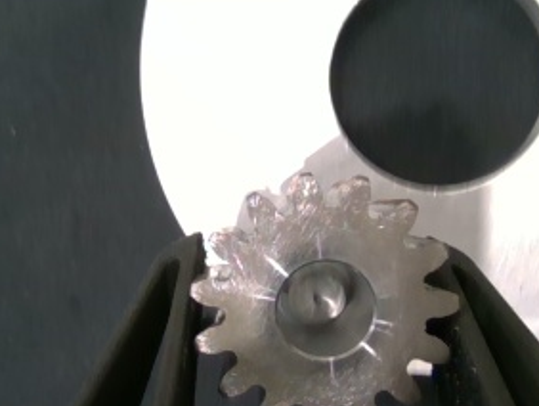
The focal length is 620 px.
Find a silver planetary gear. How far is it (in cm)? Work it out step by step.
Location: (316, 288)
Endpoints: (203, 303), (457, 303)
Span in the image = 457 - 203 = 254 px
True span ~ 4.1 cm
Depth = focal length * true span / span in the image = 620 * 4.1 / 254 = 10.0 cm
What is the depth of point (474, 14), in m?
0.14
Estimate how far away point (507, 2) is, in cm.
14.1
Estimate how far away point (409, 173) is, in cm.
14.7
